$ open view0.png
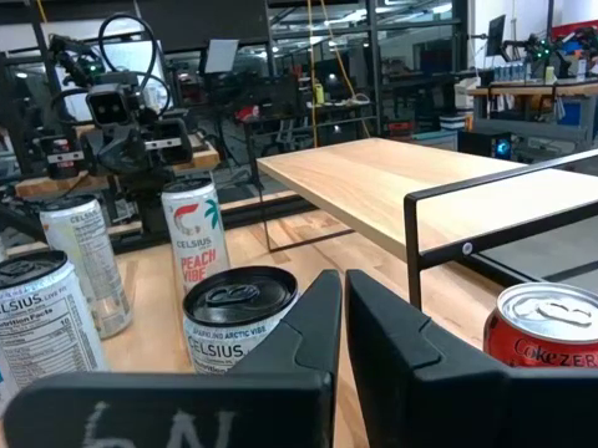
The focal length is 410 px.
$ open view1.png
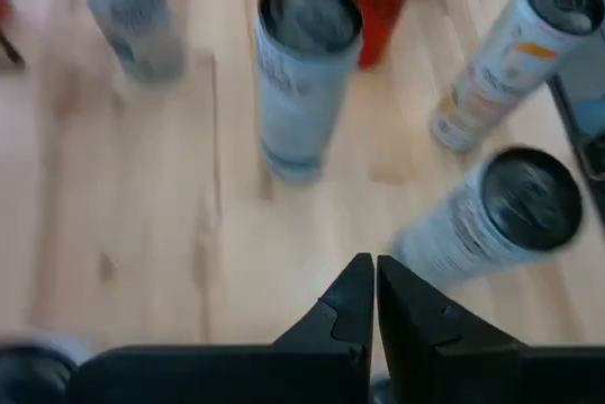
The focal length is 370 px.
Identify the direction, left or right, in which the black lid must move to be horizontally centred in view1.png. left
